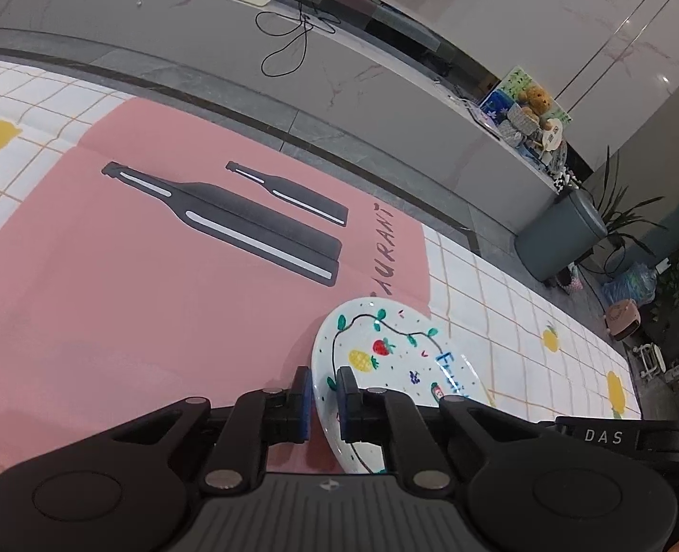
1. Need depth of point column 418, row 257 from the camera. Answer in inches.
11.8 inches.
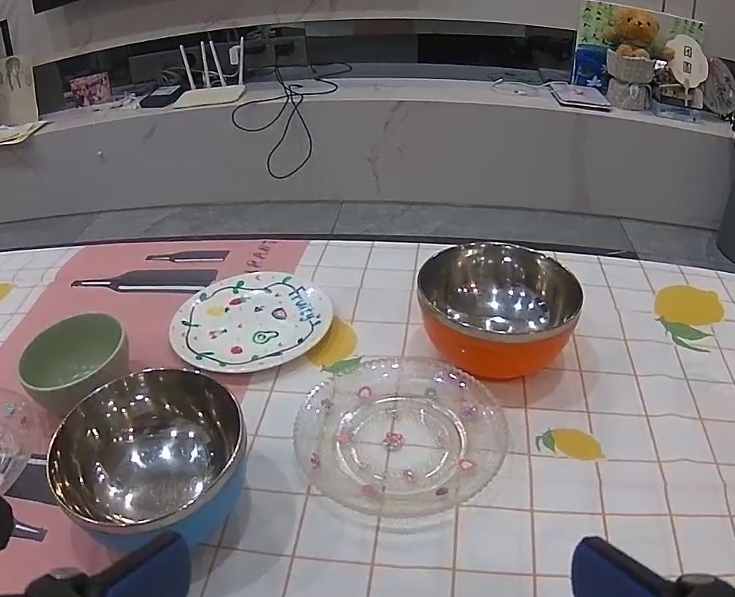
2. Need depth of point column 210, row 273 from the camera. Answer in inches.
24.1 inches.
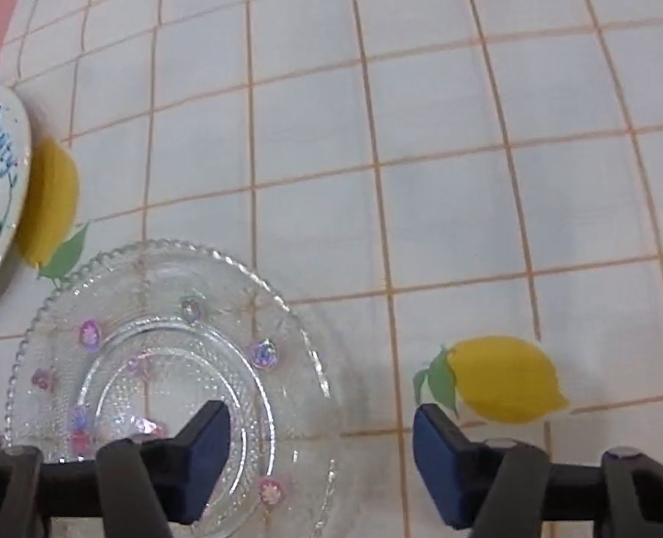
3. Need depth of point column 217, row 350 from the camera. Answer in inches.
8.3 inches.
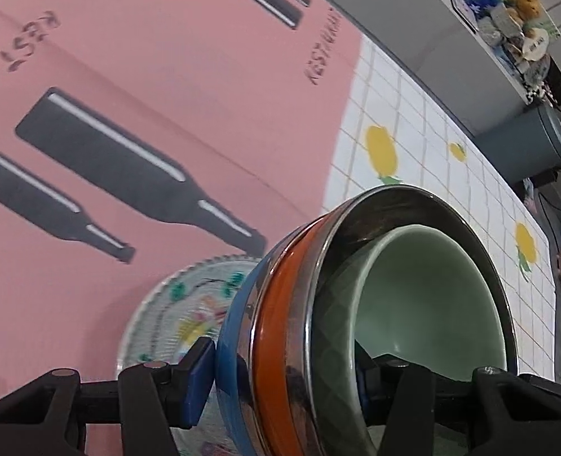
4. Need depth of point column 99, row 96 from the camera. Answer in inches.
9.6 inches.
